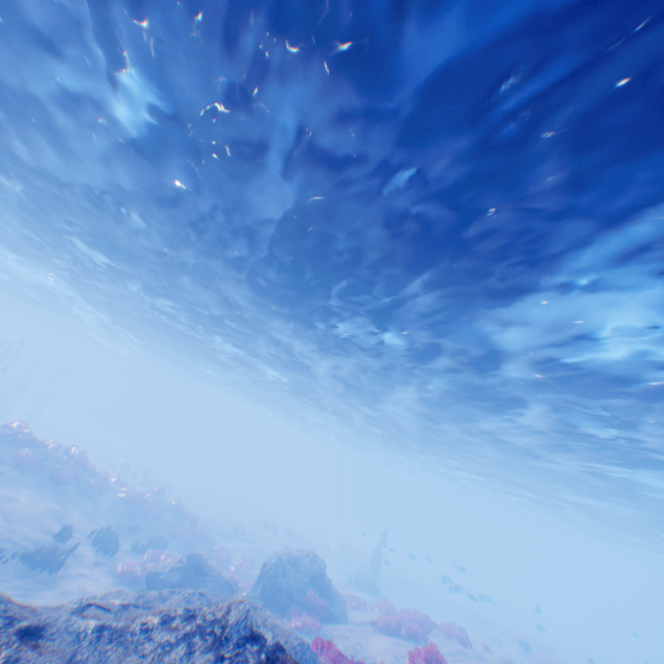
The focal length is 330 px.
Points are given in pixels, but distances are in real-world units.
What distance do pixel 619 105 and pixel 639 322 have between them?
6.19 m

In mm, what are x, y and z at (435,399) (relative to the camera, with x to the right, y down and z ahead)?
(6219, 4094, 20000)

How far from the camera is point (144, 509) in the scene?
22.5 meters

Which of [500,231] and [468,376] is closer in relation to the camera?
[500,231]

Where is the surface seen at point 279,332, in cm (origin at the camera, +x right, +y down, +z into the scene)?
(-302, 3, 1912)

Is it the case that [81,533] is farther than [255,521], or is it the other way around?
[255,521]

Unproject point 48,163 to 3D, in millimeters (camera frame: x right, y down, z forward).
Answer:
(-10276, -6106, 12023)

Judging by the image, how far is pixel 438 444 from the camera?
30641mm

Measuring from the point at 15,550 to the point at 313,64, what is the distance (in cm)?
1881

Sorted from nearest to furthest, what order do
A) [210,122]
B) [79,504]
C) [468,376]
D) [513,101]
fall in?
[513,101]
[210,122]
[468,376]
[79,504]

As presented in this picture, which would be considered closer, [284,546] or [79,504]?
[79,504]

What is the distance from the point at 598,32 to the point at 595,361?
9707 mm

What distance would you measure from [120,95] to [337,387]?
20.7m

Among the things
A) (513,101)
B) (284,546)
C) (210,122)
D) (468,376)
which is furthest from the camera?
(284,546)

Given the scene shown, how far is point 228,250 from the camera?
12984 millimetres

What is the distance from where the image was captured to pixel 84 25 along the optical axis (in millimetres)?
6934

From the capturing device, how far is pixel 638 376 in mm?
10883

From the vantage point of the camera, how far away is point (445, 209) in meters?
7.81

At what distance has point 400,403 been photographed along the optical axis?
2309 centimetres

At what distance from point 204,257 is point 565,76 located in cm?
1289

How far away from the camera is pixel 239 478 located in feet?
251

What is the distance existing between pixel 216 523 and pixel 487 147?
3233 cm

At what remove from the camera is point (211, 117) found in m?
7.85
